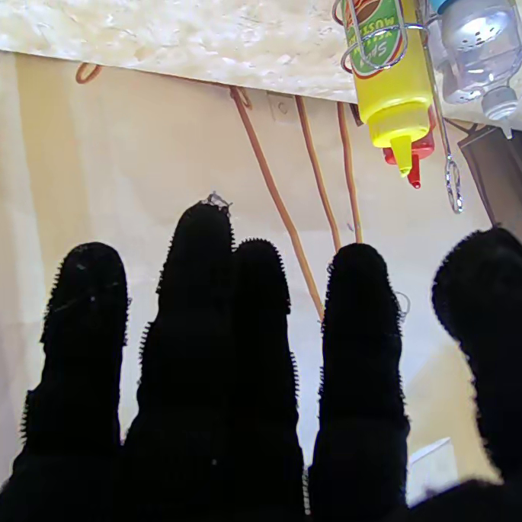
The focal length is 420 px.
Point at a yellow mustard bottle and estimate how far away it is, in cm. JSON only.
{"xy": [393, 88], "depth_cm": 26.6}
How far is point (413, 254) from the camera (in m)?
0.549
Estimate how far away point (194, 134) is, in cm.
40.5
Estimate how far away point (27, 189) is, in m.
0.280
